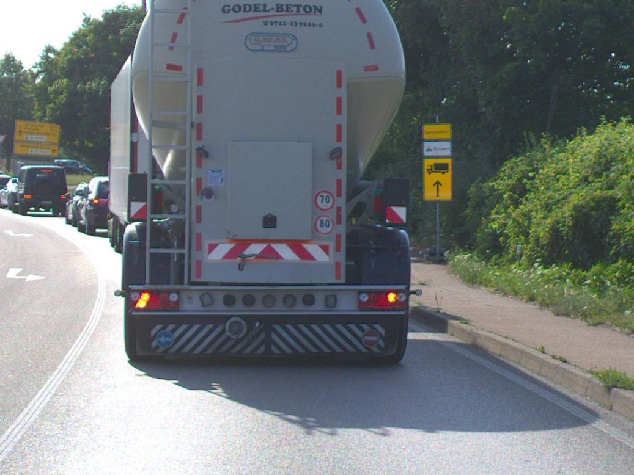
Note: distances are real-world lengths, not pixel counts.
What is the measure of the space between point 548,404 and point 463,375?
2.58 meters

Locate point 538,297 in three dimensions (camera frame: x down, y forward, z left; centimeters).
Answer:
(82, 2867, -304)

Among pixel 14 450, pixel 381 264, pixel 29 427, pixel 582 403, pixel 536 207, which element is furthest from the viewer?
pixel 536 207

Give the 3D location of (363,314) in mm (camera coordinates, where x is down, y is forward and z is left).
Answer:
(659, 17983, -399)

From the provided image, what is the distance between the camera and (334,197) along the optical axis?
18087 mm

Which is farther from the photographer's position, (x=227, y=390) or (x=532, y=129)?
(x=532, y=129)

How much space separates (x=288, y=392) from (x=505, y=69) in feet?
96.1

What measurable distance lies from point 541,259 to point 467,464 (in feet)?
74.2

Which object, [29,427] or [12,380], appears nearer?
[29,427]

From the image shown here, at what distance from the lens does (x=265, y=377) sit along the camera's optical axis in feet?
56.9

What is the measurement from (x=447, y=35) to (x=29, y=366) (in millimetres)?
31667

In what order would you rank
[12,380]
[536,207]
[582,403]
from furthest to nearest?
[536,207] > [12,380] > [582,403]

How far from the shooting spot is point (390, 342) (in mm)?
18081

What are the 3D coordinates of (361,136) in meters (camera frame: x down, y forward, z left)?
(-0.88, 18.28, -0.39)

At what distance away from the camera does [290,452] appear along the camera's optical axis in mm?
12312

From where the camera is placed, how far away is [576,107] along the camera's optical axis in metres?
43.8

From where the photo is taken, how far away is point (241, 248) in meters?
18.0

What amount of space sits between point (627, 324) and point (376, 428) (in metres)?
9.66

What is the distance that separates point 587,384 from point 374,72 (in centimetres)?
358

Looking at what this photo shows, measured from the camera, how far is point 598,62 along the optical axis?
46.7 metres

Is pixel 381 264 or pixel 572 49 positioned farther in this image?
pixel 572 49

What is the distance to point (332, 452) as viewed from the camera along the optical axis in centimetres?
1234

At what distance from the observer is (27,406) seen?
48.3ft
